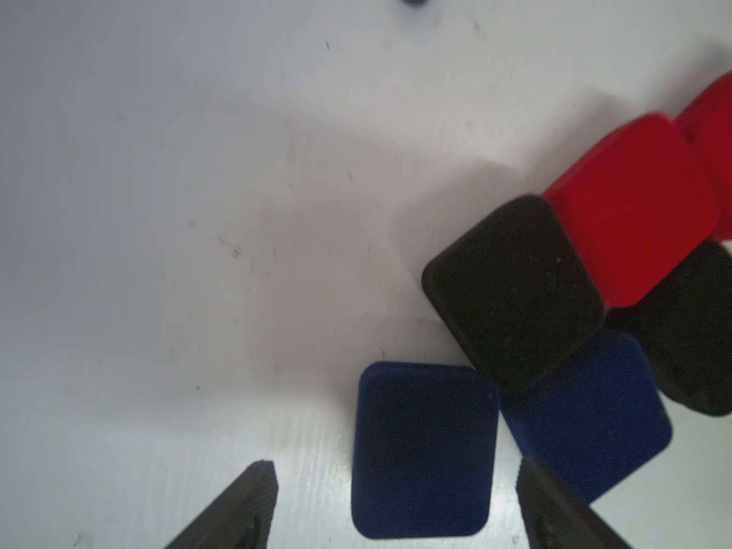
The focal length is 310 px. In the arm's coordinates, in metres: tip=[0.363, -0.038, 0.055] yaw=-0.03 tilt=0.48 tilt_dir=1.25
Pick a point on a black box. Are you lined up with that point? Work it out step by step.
Black box: at (515, 294)
Where the gripper would land: (371, 435)
Error right in the picture ≈ 0.055 m
Error up in the picture ≈ 0.049 m
Picture right, in the arm's axes = (cos(yaw), sin(yaw)) = (cos(-0.03), sin(-0.03)) = (1.000, -0.030)
Picture up, in the arm's axes = (-sin(yaw), cos(yaw)) = (0.030, 1.000)
Move = error right × picture right + error up × picture up = 0.055 × (1.000, -0.030) + 0.049 × (0.030, 1.000) = (0.056, 0.047) m
Target = tip + move = (0.363, -0.038) + (0.056, 0.047) = (0.419, 0.009) m
Distance to move = √(0.056² + 0.047²) = 0.073 m
Lined up (within 0.02 m)? 0.073 ≥ 0.02, so no
